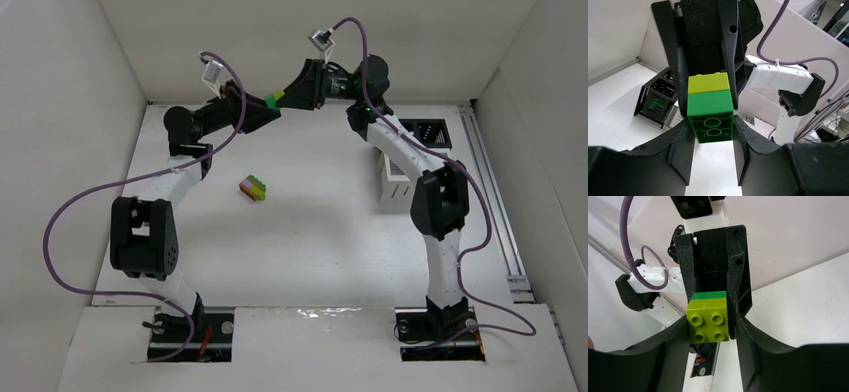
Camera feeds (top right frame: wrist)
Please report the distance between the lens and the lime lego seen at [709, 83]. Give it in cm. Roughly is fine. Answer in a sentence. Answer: From the lens, the lime lego seen at [709, 83] is about 12 cm away.
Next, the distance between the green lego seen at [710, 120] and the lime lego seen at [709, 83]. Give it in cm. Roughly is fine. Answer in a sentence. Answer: Between the green lego seen at [710, 120] and the lime lego seen at [709, 83], the distance is 3 cm.
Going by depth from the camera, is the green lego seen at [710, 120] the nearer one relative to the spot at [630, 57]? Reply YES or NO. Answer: YES
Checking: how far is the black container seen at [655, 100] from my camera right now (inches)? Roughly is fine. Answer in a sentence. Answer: The black container seen at [655, 100] sits 20 in from the camera.
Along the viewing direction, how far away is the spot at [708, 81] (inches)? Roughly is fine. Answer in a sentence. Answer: The spot at [708, 81] has a depth from the camera of 5 in.
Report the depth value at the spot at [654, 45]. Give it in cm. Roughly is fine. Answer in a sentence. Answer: From the lens, the spot at [654, 45] is about 83 cm away.
